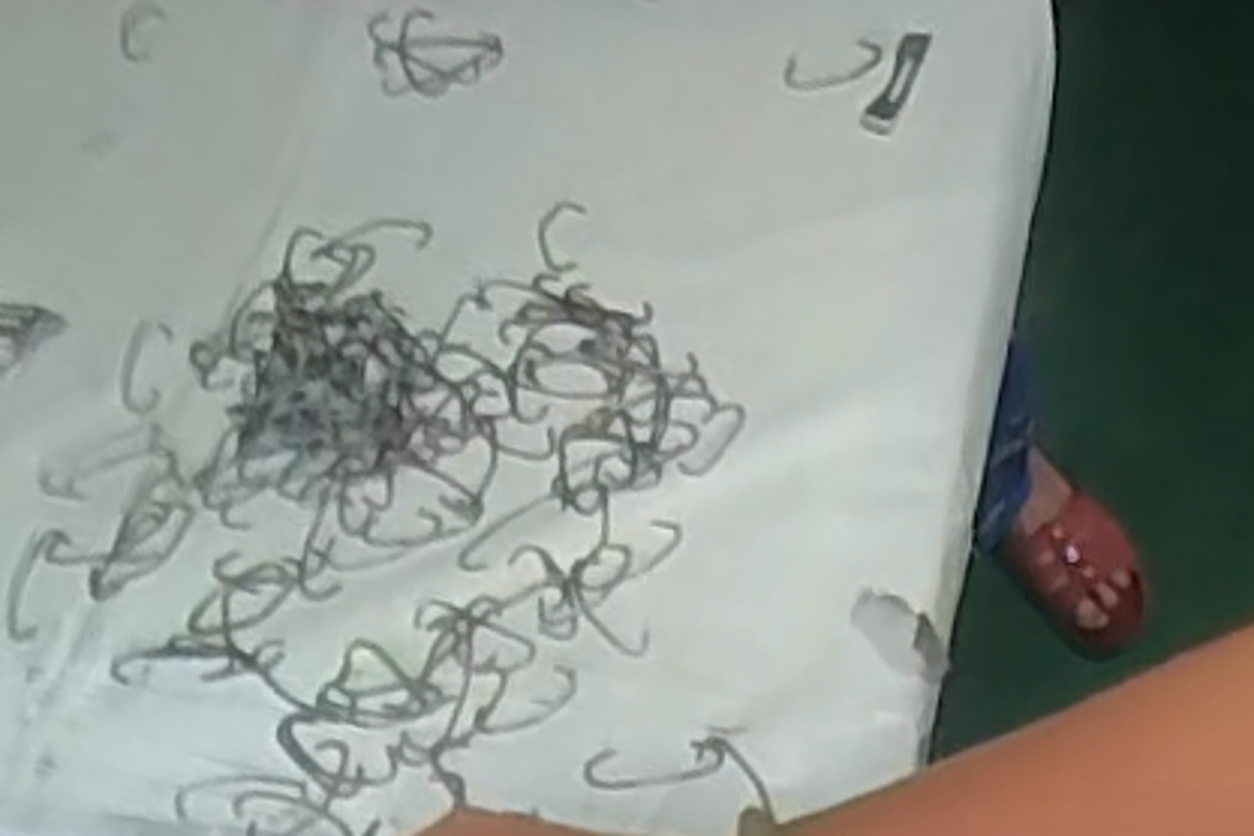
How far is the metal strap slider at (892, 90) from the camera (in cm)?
63.5
